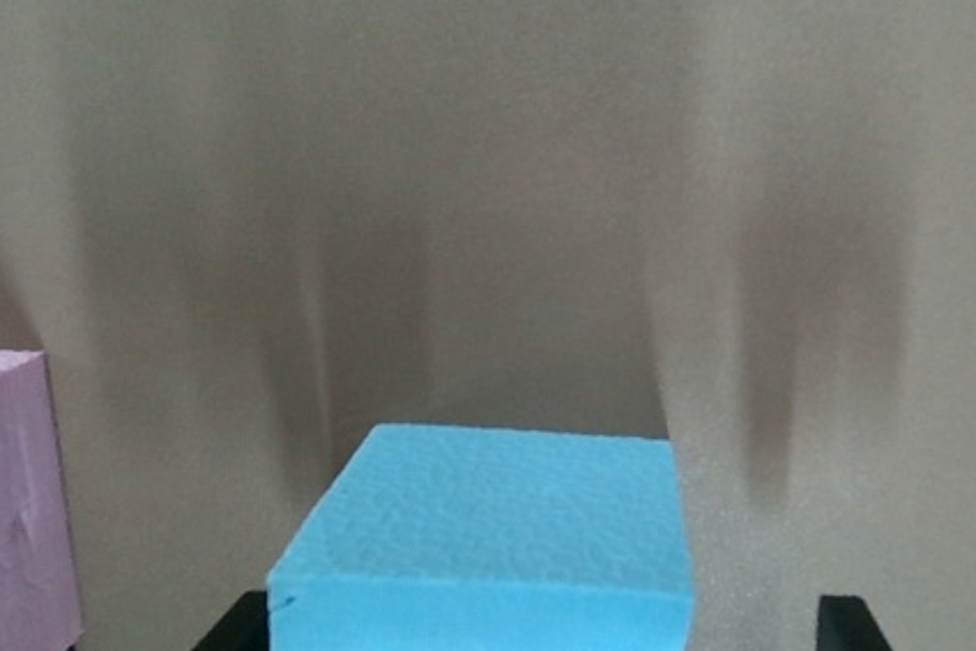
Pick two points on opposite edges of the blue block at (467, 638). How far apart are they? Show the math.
True size ≈ 5.5 cm
Endpoints: (272, 638), (684, 638)
Apparent size = 684 - 272 = 412 px
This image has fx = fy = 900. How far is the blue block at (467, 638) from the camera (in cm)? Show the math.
Depth = focal length × true size / apparent size = 900 × 5.5 / 412 = 12.0 cm
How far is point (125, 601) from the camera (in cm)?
18.6
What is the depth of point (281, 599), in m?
0.116
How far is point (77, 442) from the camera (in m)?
0.179
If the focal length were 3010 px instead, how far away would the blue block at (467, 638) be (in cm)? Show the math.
Depth = focal length × true size / apparent size = 3010 × 5.5 / 412 = 40.2 cm
